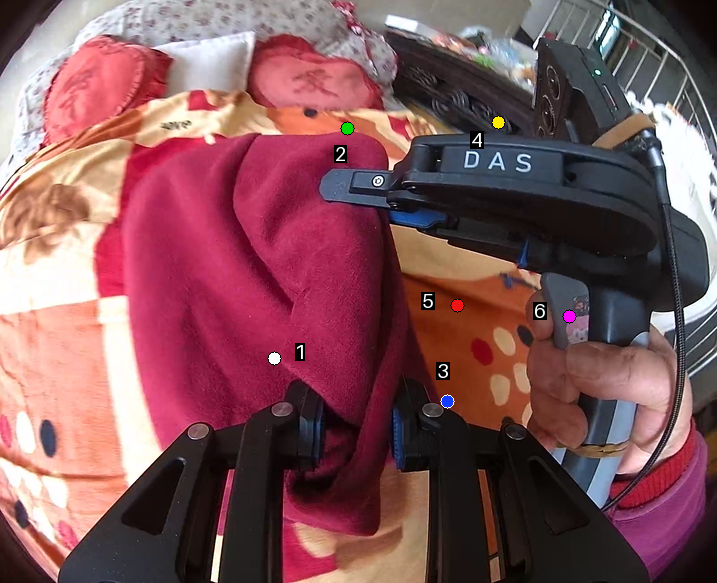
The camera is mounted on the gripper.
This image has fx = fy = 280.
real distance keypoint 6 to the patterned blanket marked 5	22.9 centimetres
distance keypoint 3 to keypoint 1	18.2 centimetres
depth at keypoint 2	44.2 centimetres
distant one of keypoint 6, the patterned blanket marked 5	the patterned blanket marked 5
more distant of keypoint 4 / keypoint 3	keypoint 4
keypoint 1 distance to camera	12.5 centimetres
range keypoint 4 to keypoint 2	65.3 centimetres
